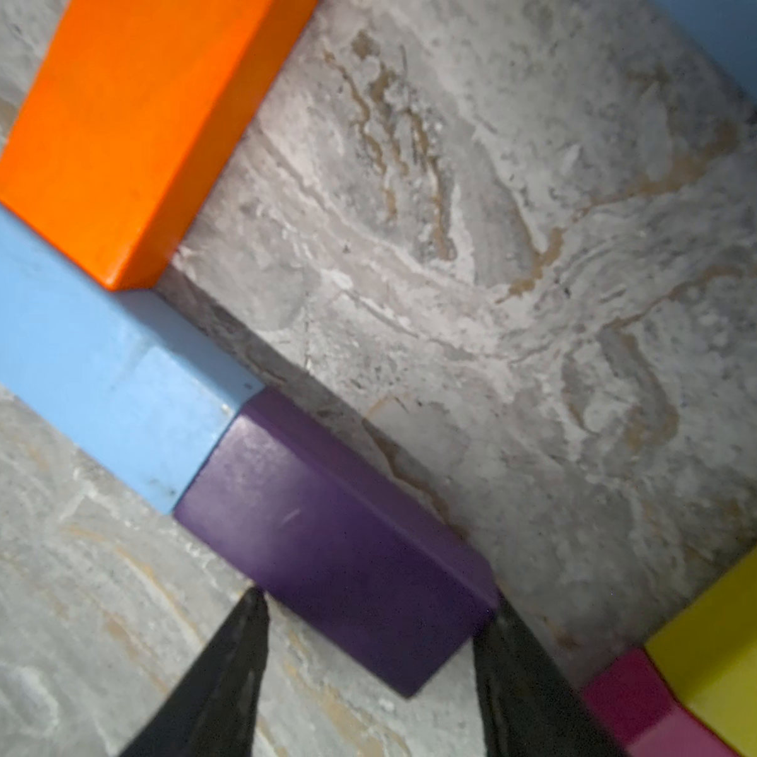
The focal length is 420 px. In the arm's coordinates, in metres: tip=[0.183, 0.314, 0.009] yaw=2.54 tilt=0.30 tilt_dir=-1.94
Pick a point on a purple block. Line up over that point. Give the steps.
Purple block: at (285, 503)
Going straight down, the gripper lands at: (378, 613)
Gap right in the picture ≈ -0.018 m
Gap up in the picture ≈ 0.029 m
Picture right, in the arm's axes = (cos(yaw), sin(yaw)) = (cos(2.54), sin(2.54)) = (-0.824, 0.566)
Picture up, in the arm's axes = (-sin(yaw), cos(yaw)) = (-0.566, -0.824)
Move = gap right × picture right + gap up × picture up = -0.018 × (-0.824, 0.566) + 0.029 × (-0.566, -0.824) = (-0.002, -0.034) m
New position = tip + move = (0.183, 0.314) + (-0.002, -0.034) = (0.181, 0.280) m
Distance to move = √((-0.002)² + (-0.034)²) = 0.034 m
Lined up before moving (within 0.02 m)? 0.034 ≥ 0.02, so no
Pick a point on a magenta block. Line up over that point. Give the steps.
Magenta block: at (629, 700)
Going straight down, the gripper lands at: (378, 613)
Gap right in the picture ≈ 0.053 m
Gap up in the picture ≈ -0.010 m
Picture right, in the arm's axes = (cos(yaw), sin(yaw)) = (cos(2.54), sin(2.54)) = (-0.824, 0.566)
Picture up, in the arm's axes = (-sin(yaw), cos(yaw)) = (-0.566, -0.824)
Move = gap right × picture right + gap up × picture up = 0.053 × (-0.824, 0.566) + (-0.010) × (-0.566, -0.824) = (-0.038, 0.038) m
New position = tip + move = (0.183, 0.314) + (-0.038, 0.038) = (0.145, 0.352) m
Distance to move = √((-0.038)² + 0.038²) = 0.054 m
Lined up before moving (within 0.02 m)? 0.054 ≥ 0.02, so no
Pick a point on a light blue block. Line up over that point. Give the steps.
Light blue block: at (121, 374)
Going straight down, the gripper lands at: (378, 613)
Gap right in the picture ≈ -0.048 m
Gap up in the picture ≈ 0.052 m
Picture right, in the arm's axes = (cos(yaw), sin(yaw)) = (cos(2.54), sin(2.54)) = (-0.824, 0.566)
Picture up, in the arm's axes = (-sin(yaw), cos(yaw)) = (-0.566, -0.824)
Move = gap right × picture right + gap up × picture up = -0.048 × (-0.824, 0.566) + 0.052 × (-0.566, -0.824) = (0.010, -0.070) m
New position = tip + move = (0.183, 0.314) + (0.010, -0.070) = (0.193, 0.244) m
Distance to move = √(0.010² + (-0.070)²) = 0.071 m
Lined up before moving (within 0.02 m)? 0.071 ≥ 0.02, so no
